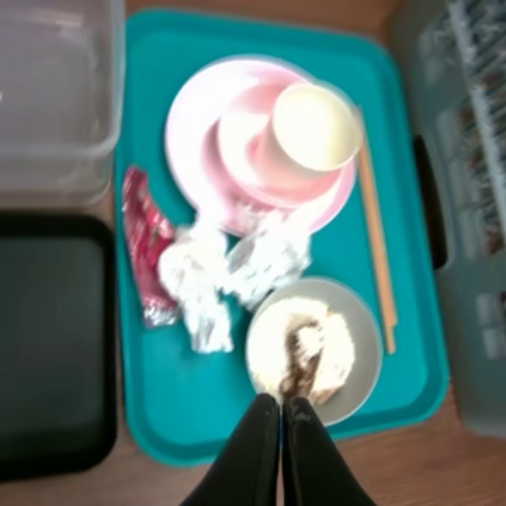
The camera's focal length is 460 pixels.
The pink bowl @ (276, 187) is offset from the red wrapper @ (148, 226), in the camera's directions, by 0.10 m to the right, 0.04 m up and 0.05 m forward.
compared to the pink bowl @ (276, 187), the teal tray @ (189, 388) is more to the left in this shot.
As viewed by the camera, the gripper fingers sit, relative to the white cup, on the left.
The vertical direction in the picture that takes the teal tray @ (189, 388) to the white cup is up.
In the image, the sideways direction toward the small white bowl @ (319, 288) for the gripper is right.
The way the white cup must go, vertically in the frame, to land at the small white bowl @ (319, 288) is down.
